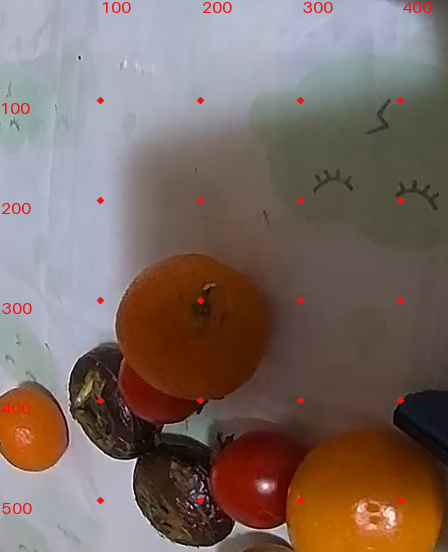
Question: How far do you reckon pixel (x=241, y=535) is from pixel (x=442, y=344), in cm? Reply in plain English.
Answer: The distance from pixel (x=241, y=535) to pixel (x=442, y=344) is 10.3 cm.

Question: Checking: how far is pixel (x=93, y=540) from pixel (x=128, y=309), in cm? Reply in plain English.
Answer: The distance separating pixel (x=93, y=540) and pixel (x=128, y=309) is roughly 17.5 cm.

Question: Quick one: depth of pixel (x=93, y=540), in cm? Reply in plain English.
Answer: Pixel (x=93, y=540) is at a depth of 23.4 cm.

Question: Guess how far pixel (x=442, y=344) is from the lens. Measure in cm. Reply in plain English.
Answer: The depth of pixel (x=442, y=344) is 11.2 cm.

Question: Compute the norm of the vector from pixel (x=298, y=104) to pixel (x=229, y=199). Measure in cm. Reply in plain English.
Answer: As the crow flies, pixel (x=298, y=104) to pixel (x=229, y=199) is 3.4 cm.

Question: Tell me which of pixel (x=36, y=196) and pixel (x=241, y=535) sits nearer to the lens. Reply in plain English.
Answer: Comparing pixel (x=36, y=196) with pixel (x=241, y=535), the nearer to the camera is pixel (x=241, y=535).

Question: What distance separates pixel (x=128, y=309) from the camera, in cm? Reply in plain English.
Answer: Measured from the camera, pixel (x=128, y=309) is 12.7 cm away.

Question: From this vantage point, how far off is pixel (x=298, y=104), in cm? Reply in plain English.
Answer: The estimated depth of pixel (x=298, y=104) from the camera is 12.5 cm.

